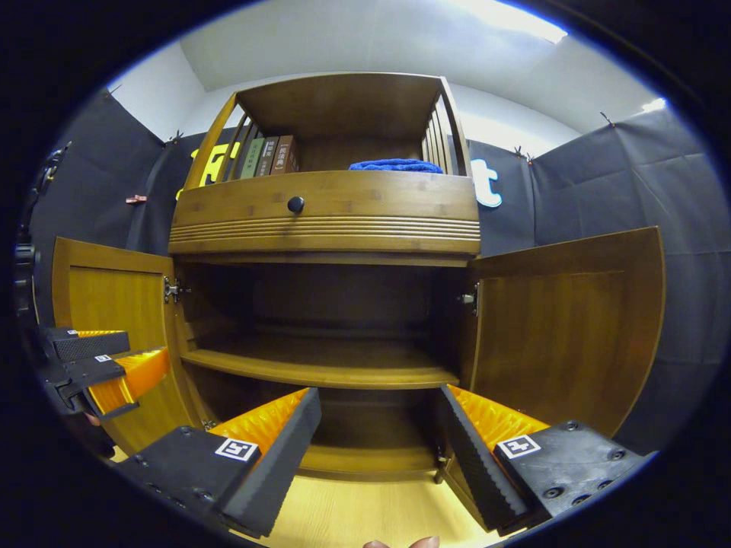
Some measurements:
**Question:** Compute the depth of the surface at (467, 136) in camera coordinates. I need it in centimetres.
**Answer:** 109 cm

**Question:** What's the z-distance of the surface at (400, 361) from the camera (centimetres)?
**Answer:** 47 cm

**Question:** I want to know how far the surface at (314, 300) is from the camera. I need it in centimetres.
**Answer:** 69 cm

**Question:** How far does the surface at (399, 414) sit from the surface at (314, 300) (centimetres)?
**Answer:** 49 cm

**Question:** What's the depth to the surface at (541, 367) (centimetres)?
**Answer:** 19 cm

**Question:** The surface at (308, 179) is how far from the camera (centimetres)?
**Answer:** 37 cm

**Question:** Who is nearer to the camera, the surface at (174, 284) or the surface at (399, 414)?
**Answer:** the surface at (174, 284)

